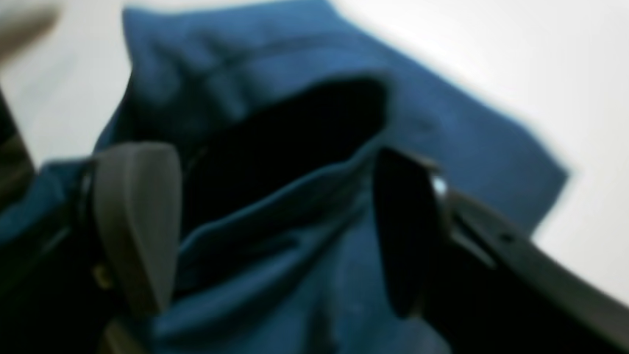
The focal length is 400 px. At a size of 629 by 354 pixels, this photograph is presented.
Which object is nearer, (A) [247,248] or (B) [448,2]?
(A) [247,248]

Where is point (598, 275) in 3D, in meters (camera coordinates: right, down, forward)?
(0.139, 0.049, 0.209)

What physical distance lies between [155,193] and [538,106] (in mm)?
235

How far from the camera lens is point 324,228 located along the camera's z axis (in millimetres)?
194

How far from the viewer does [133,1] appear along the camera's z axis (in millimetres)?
266

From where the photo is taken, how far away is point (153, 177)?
9.0 centimetres

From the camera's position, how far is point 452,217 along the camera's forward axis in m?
0.083

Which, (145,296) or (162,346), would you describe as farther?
(162,346)

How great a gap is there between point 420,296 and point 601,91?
237 mm

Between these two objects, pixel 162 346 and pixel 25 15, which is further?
pixel 25 15

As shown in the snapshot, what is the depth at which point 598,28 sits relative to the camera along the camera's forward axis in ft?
0.916

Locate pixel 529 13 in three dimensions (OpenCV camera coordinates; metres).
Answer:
(0.137, -0.104, 0.281)

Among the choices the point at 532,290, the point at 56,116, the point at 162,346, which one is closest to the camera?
the point at 532,290

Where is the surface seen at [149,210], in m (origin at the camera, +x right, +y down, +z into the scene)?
(-0.036, 0.007, 0.086)

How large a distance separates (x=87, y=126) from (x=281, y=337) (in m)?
0.162

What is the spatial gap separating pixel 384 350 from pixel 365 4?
0.213 meters

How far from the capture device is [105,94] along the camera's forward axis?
234mm

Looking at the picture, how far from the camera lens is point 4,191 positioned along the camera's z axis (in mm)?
1121

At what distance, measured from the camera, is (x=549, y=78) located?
26.0 centimetres

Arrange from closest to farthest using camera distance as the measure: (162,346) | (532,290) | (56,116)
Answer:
(532,290) < (162,346) < (56,116)

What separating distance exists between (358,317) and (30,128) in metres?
0.211

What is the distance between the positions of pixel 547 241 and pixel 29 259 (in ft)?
0.742

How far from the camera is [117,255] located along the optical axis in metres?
0.077
